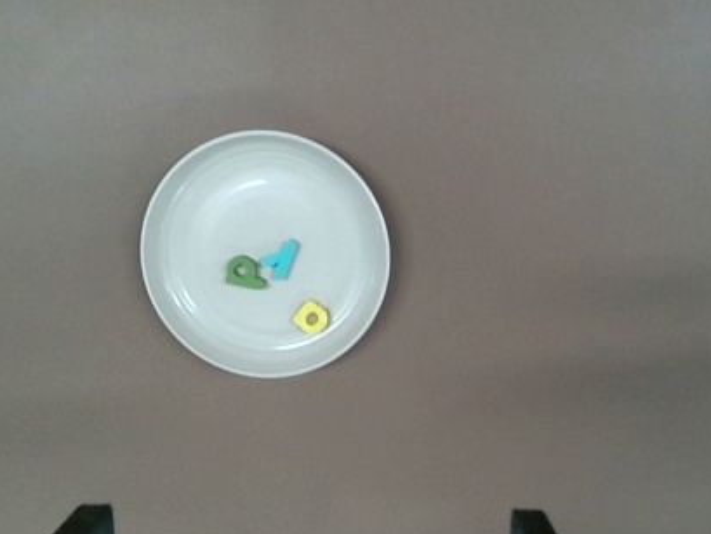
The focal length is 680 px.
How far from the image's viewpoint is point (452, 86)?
0.526 meters

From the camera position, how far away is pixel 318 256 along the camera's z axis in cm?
55.1

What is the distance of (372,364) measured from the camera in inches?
22.51

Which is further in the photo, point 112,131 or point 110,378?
point 110,378

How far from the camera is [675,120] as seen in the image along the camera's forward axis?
1.720ft

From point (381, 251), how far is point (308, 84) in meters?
0.143

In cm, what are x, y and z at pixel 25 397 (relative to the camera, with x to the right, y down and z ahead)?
(-29.1, 11.5, 59.1)

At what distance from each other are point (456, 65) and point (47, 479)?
1.662ft

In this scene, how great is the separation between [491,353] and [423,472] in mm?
123

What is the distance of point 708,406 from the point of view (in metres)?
0.566

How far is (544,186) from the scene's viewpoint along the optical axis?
1.764ft

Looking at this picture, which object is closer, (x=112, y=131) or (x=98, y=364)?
(x=112, y=131)

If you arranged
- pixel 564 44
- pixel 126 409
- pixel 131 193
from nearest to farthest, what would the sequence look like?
pixel 564 44 < pixel 131 193 < pixel 126 409

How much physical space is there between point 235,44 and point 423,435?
359mm

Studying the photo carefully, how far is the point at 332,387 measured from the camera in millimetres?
578

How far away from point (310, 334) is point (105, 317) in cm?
17.7

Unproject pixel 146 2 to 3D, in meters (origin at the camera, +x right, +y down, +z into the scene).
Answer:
(-0.161, -0.204, 0.523)

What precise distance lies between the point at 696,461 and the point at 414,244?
31.2 cm

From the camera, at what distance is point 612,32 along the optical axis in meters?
0.513

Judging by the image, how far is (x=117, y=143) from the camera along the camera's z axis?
0.545 m

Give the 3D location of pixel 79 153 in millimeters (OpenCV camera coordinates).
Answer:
(-224, -91, 548)

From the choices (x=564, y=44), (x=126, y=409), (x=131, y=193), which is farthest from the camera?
(x=126, y=409)

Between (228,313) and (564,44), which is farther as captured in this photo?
(228,313)
